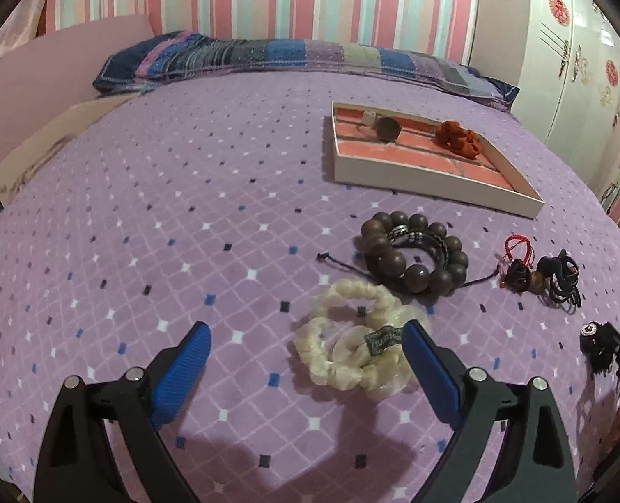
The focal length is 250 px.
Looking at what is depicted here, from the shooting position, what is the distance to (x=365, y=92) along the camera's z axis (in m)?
0.618

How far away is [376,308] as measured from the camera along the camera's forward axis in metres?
0.150

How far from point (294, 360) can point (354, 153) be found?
0.284 metres

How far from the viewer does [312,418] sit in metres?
0.120

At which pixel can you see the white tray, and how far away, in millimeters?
[423,174], 254 millimeters

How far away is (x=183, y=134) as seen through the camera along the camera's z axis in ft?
1.229

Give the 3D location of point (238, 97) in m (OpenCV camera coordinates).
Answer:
(-0.178, -0.389, 0.536)

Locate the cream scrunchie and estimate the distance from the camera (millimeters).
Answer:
(356, 342), 145 millimeters

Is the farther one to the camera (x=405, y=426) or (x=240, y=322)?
(x=240, y=322)

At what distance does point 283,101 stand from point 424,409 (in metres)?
0.594

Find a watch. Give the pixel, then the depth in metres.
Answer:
(384, 127), 0.352 metres

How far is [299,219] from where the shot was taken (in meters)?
0.227

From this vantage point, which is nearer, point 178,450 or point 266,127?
point 178,450

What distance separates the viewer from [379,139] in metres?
0.374

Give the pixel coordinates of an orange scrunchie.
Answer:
(457, 139)

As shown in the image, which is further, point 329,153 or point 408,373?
point 329,153

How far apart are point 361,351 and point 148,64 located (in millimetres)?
1465

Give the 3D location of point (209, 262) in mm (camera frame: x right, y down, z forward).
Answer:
(-78, 8, 187)

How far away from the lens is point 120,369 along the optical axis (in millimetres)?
119

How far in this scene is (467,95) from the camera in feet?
2.925

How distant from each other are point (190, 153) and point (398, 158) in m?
0.301

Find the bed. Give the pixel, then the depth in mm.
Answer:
[140,227], 209 mm
